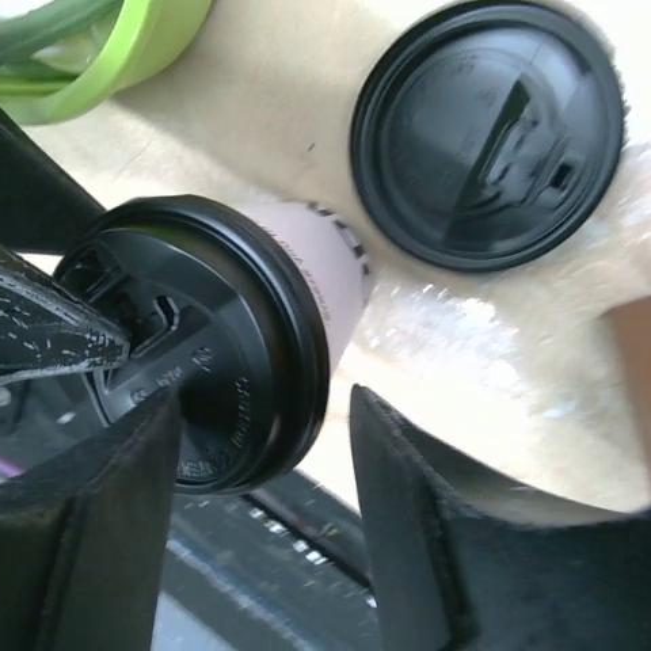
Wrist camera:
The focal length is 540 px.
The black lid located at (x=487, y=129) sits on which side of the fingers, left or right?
right
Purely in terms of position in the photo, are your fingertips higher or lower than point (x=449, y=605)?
higher
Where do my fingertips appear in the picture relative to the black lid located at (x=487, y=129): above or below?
below
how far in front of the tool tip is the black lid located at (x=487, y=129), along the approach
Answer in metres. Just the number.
0.100
